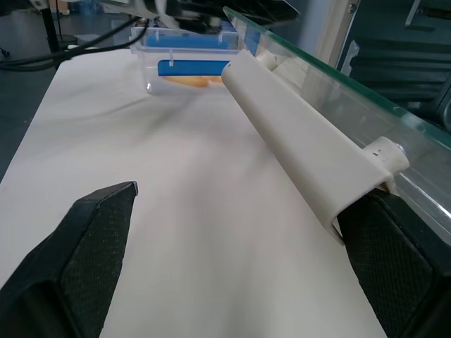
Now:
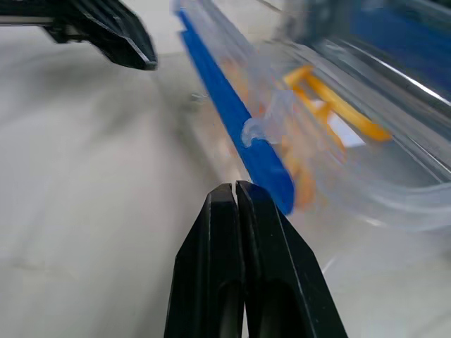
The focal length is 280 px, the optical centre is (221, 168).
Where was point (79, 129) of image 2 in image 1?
[93, 184]
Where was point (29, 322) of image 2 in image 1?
out of view
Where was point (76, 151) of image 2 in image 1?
hidden
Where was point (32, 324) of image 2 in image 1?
out of view
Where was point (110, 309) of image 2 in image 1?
out of view
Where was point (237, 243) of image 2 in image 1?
on the gripper
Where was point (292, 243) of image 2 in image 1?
on the gripper
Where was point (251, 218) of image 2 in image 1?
on the gripper
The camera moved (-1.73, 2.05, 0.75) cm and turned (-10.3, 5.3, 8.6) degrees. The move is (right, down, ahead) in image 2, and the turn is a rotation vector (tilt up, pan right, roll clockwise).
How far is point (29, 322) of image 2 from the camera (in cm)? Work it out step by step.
Same point in image 1: out of view, so can't triangulate
Depth by eye ≈ 12.6 cm
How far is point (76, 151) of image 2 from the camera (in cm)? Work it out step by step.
Same point in image 1: hidden, so can't triangulate
Depth by eye ≈ 19.6 cm
